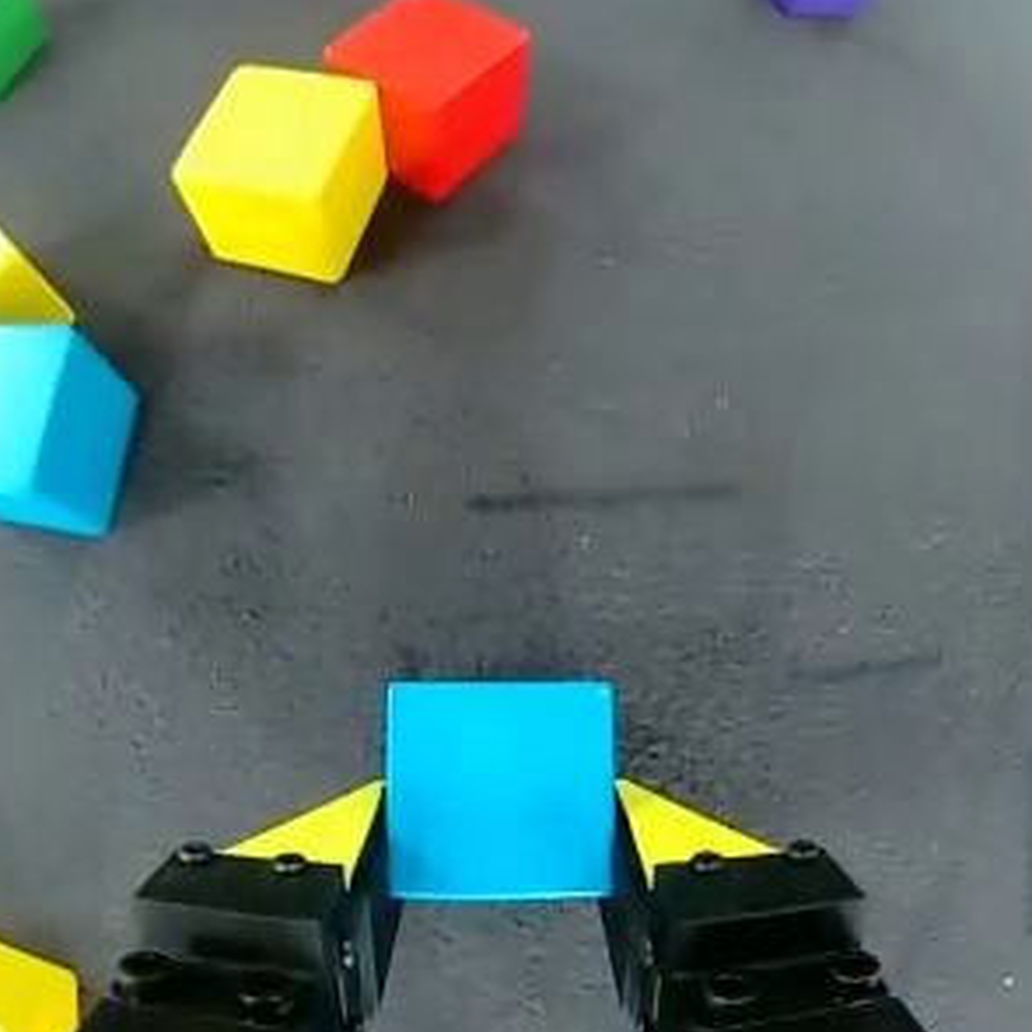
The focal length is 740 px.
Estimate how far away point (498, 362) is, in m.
0.139
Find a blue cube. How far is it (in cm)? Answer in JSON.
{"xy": [498, 778], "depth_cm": 9.0}
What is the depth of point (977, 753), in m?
0.129
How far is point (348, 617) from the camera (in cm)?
12.6
